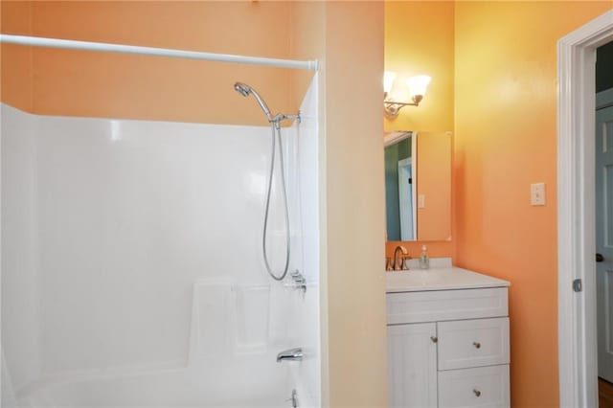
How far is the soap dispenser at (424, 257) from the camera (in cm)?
205.1
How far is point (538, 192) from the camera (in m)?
1.553
